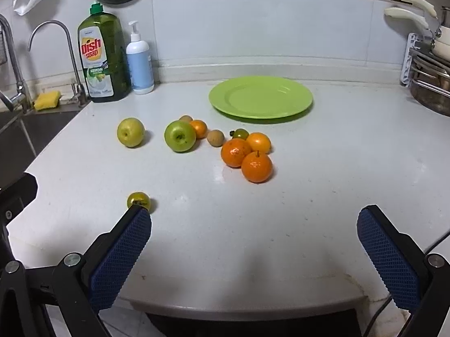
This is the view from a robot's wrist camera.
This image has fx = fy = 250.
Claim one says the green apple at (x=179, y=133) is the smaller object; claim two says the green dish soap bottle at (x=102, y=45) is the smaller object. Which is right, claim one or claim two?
claim one
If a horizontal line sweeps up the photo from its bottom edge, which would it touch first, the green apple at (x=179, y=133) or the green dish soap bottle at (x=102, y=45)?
the green apple
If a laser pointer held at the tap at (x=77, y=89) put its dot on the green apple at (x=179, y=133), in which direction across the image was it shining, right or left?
right
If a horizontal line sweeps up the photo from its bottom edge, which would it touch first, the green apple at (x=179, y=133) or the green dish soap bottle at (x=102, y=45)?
the green apple
